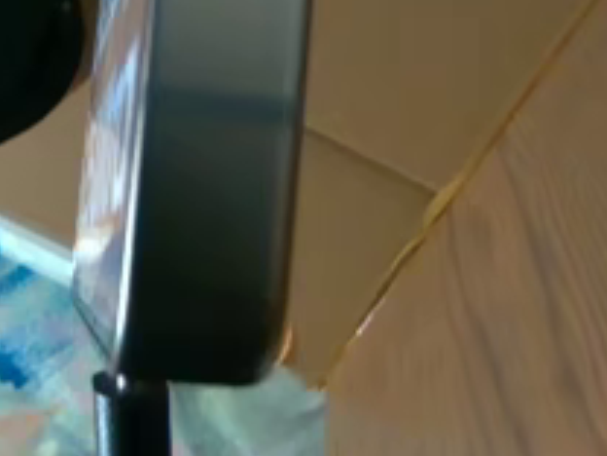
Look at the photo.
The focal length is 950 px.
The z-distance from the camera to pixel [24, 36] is 21.3 centimeters.
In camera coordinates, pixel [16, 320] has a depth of 89.6 centimeters.
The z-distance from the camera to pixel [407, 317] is 75.3 centimeters.
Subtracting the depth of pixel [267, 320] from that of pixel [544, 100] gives 64.5 centimeters.
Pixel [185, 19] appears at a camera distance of 6.0 centimeters.
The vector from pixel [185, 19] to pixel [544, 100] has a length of 67.3 centimeters.
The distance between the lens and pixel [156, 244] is 6.0 centimeters.
